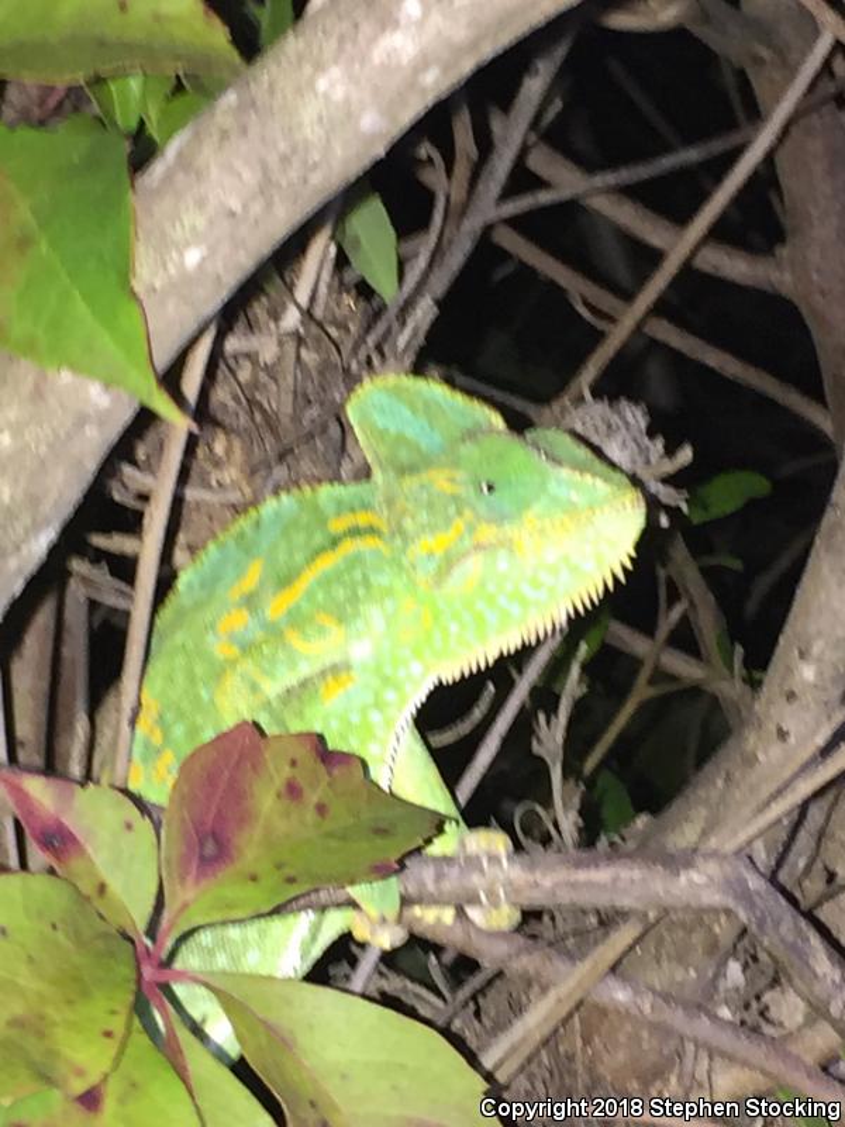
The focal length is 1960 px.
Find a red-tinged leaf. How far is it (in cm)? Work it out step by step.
Pixel: (275, 826)
Edge pixels: (162, 851), (438, 814)
Size in the image = sqrt((438 - 162)**2 + (851 - 814)**2) = 278 px
True size ~ 5.6 cm
Depth = focal length * true size / size in the image = 1960 * 5.6 / 278 = 39.5 cm
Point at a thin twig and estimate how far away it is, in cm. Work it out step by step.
Pixel: (152, 559)
Edge pixels: (110, 779), (216, 323)
Size in the image = sqrt((216 - 110)**2 + (779 - 323)**2) = 468 px
True size ~ 10.4 cm
Depth = focal length * true size / size in the image = 1960 * 10.4 / 468 = 43.6 cm
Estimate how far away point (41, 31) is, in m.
0.37
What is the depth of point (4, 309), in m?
0.35
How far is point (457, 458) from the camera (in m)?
0.43
